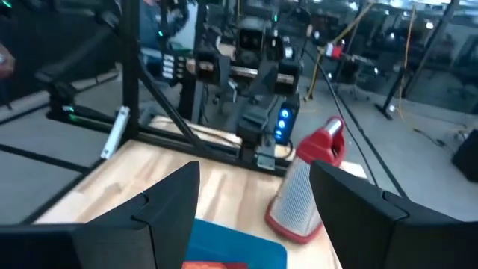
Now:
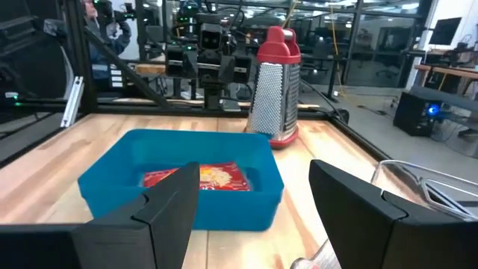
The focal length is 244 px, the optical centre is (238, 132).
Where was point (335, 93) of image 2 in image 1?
[392, 108]
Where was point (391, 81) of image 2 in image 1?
[464, 104]
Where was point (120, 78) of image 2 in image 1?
[171, 70]
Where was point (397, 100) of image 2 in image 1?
[465, 132]
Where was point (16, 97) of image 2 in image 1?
[72, 109]
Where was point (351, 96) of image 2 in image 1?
[409, 115]
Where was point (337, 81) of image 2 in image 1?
[397, 95]
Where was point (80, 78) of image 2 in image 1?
[126, 108]
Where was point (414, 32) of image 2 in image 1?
out of view
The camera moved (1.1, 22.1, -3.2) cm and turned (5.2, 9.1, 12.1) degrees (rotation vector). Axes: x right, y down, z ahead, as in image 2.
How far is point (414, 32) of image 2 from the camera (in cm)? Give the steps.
Same point in image 1: out of view, so can't triangulate
Depth by eye ≈ 447.0 cm
